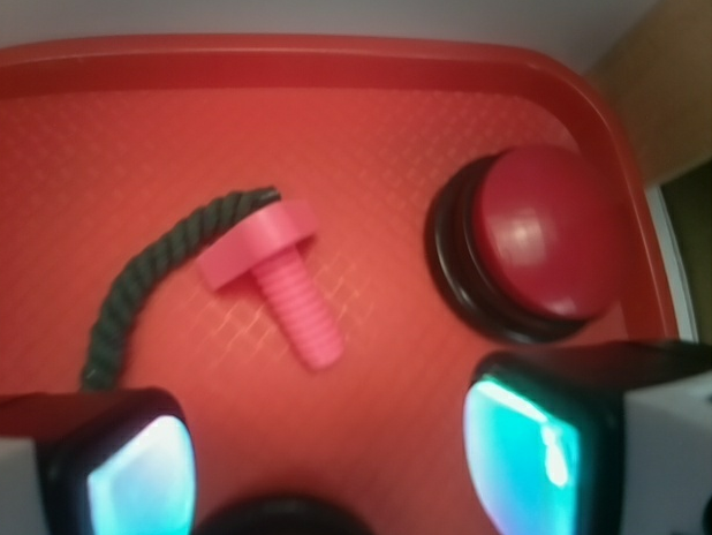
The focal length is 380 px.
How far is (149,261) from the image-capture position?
138 mm

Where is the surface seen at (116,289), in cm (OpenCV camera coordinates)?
(-8.8, 0.8, 13.2)

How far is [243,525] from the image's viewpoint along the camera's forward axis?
117 mm

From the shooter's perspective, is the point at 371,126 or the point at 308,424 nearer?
the point at 308,424

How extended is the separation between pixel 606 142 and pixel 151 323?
8.91 inches

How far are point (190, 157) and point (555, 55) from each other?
191mm

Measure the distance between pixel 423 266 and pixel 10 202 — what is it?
0.582 feet

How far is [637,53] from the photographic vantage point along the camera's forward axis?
17.7cm

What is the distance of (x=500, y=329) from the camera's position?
15.7 centimetres

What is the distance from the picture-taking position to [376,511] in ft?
0.459

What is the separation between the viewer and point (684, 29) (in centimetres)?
15.1

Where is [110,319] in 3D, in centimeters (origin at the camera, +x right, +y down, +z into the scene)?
(-8.9, 1.9, 12.9)

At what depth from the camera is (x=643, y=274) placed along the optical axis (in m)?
0.176

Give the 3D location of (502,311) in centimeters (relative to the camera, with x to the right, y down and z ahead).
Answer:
(5.7, 1.7, 15.0)

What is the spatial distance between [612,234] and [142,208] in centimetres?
19.1

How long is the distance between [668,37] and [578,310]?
0.135 metres

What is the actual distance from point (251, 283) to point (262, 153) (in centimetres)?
5.9

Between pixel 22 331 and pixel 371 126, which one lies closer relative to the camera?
pixel 22 331

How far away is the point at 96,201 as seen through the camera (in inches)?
5.84

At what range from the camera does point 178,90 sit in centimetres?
16.7
